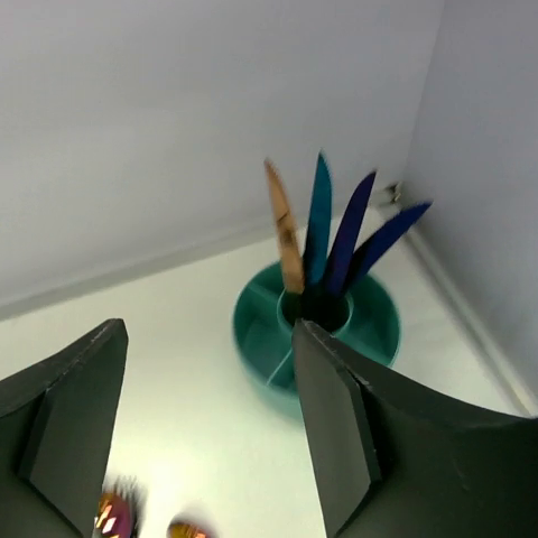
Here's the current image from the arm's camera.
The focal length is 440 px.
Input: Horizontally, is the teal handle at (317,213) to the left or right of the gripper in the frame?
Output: right
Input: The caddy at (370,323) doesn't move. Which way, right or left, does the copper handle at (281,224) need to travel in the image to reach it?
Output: right
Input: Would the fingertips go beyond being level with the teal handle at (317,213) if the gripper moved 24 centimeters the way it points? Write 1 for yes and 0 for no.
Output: 1
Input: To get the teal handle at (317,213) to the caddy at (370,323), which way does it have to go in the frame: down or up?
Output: down
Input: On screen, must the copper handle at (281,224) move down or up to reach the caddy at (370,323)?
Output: down
